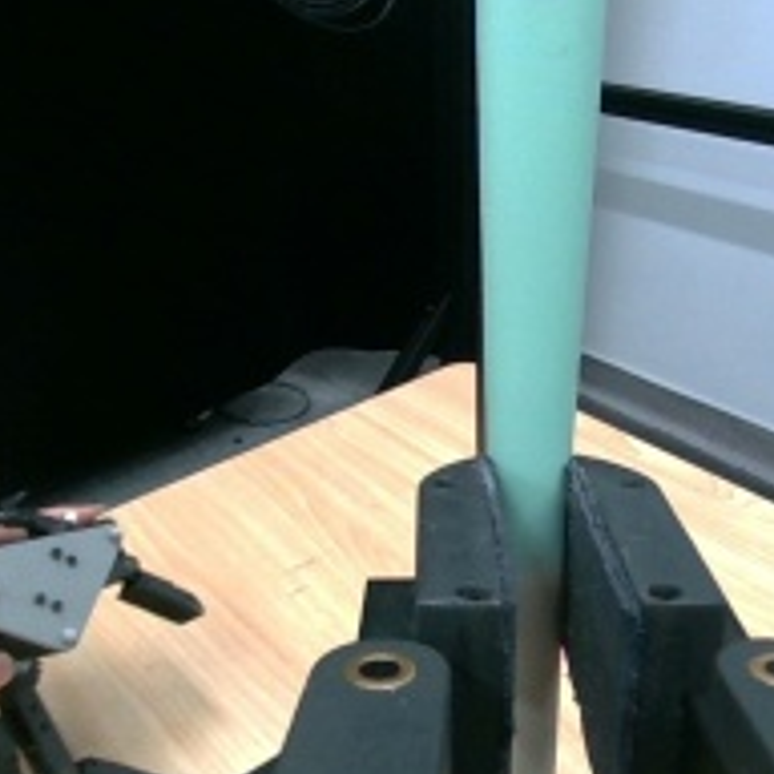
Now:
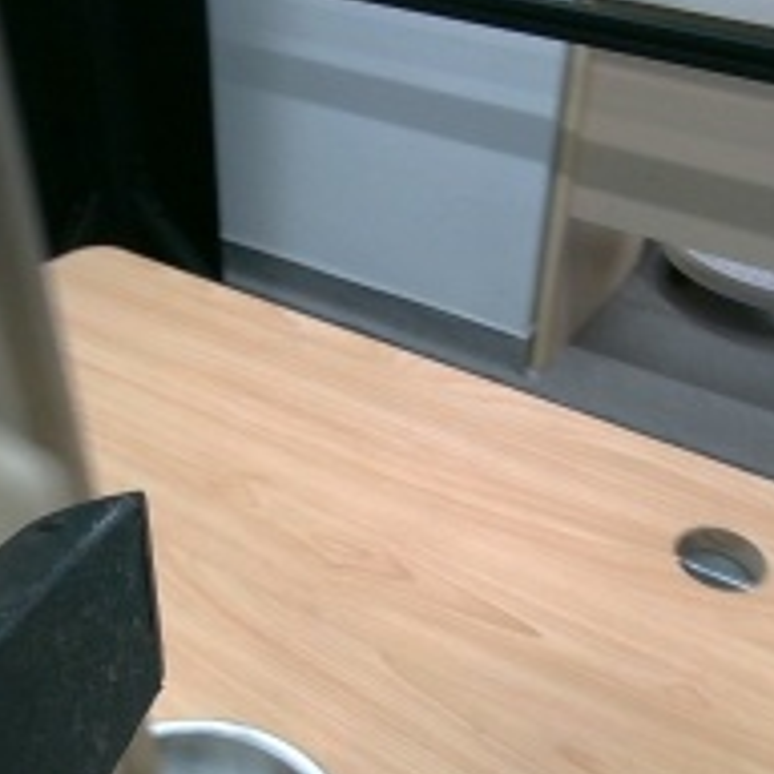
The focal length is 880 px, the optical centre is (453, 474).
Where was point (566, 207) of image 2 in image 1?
out of view
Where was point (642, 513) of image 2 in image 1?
out of view
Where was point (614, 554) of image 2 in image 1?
out of view
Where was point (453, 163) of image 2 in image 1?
out of view
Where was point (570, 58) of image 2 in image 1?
out of view
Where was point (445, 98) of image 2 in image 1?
out of view
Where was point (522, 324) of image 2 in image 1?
out of view
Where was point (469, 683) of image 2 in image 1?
out of view
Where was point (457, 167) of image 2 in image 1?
out of view
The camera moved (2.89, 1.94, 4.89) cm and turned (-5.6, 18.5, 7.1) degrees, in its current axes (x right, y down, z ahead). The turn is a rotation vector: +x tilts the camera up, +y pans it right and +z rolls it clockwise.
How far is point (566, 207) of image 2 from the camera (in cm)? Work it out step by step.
In image 1: out of view, so can't triangulate
Depth by eye ≈ 152.7 cm
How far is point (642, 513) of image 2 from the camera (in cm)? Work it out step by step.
In image 1: out of view, so can't triangulate
Depth by eye ≈ 50.3 cm
